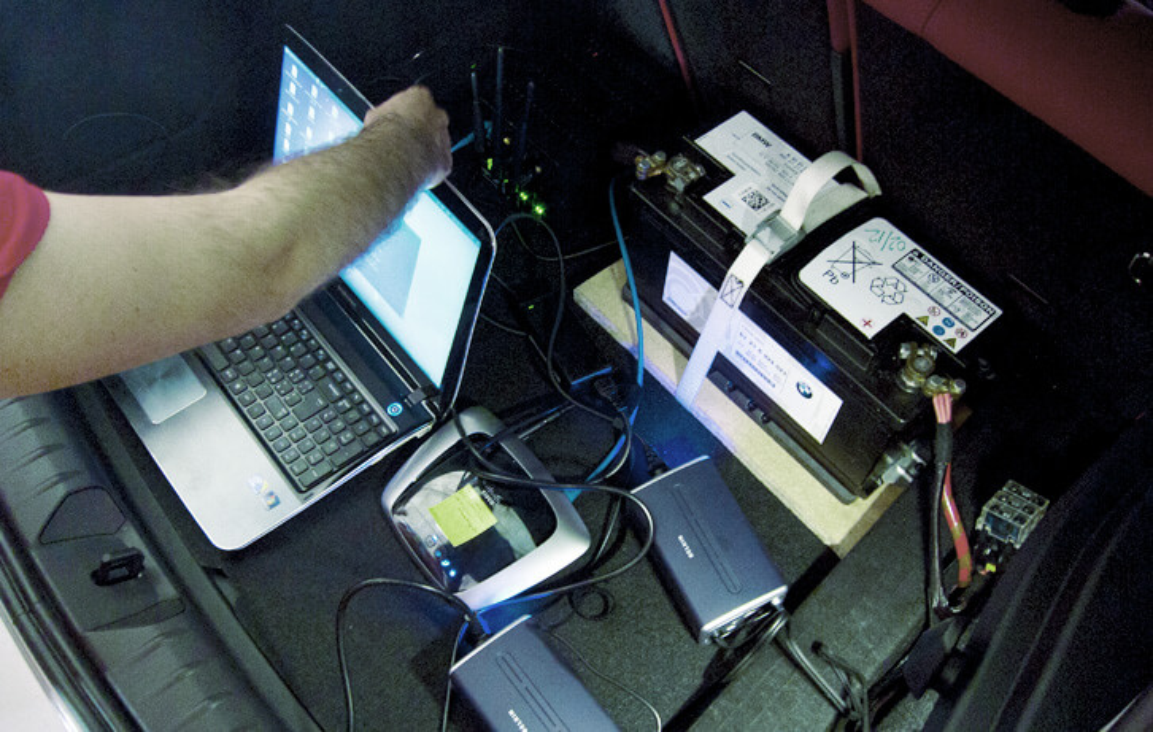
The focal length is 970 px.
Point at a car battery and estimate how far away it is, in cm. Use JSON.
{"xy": [810, 310], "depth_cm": 71.7}
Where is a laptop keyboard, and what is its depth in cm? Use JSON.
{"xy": [297, 399], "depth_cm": 84.7}
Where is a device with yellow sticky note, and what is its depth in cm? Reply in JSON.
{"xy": [482, 515], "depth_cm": 80.0}
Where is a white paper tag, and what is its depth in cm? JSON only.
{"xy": [896, 286], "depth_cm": 72.1}
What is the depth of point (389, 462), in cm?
85.6
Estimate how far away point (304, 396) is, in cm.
84.9
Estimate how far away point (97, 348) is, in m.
0.645
